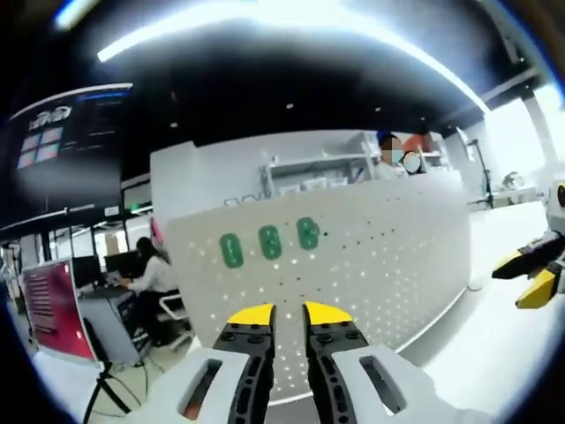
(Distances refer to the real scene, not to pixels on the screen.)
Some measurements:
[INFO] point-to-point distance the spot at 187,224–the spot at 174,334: 200.9 centimetres.
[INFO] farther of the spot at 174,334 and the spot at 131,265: The spot at 131,265.
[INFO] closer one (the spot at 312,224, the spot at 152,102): The spot at 312,224.
